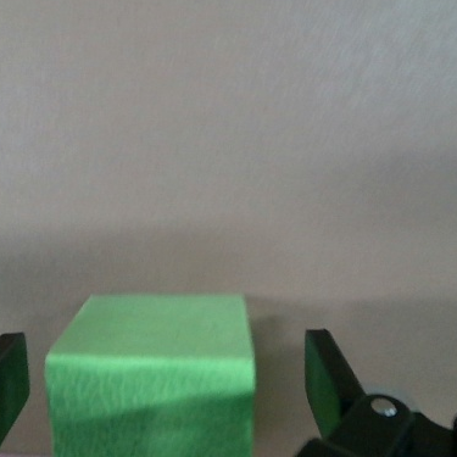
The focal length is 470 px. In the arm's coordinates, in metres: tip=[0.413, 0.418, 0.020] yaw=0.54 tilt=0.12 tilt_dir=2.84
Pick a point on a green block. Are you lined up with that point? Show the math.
Green block: pixel (151, 372)
Going straight down, the gripper lands at: (168, 338)
Offset right in the picture: about 0.002 m
Offset up in the picture: about 0.005 m (as if seen from straight overhead; perspective puts the point's pixel below the landing spot)
Picture right, in the arm's axes = (cos(yaw), sin(yaw)) = (cos(0.54), sin(0.54)) = (0.858, 0.514)
Picture up, in the arm's axes = (-sin(yaw), cos(yaw)) = (-0.514, 0.858)
Move = offset right * picture right + offset up * picture up = 0.002 * (0.858, 0.514) + 0.005 * (-0.514, 0.858) = (-0.001, 0.005) m
Target = tip + move = (0.413, 0.418) + (-0.001, 0.005) = (0.412, 0.423) m
Distance to move = sqrt((-0.001)^2 + 0.005^2) = 0.005 m
Lined up (within 0.02 m)? 0.005 < 0.02, so yes
